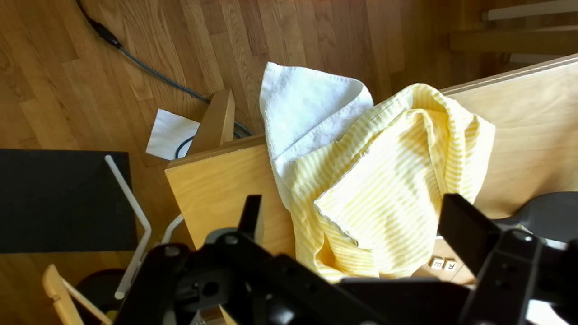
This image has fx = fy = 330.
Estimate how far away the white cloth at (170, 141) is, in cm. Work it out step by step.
True size: about 16.0 cm
Opposite edges: (165, 158), (179, 115)
Size in the image = sqrt((179 - 165)^2 + (158 - 115)^2) = 45 px
Depth = focal length * true size / size in the image = 330 * 16.0 / 45 = 117.3 cm
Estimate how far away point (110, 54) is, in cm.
100.8
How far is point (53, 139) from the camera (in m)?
1.071
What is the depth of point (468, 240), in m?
0.136
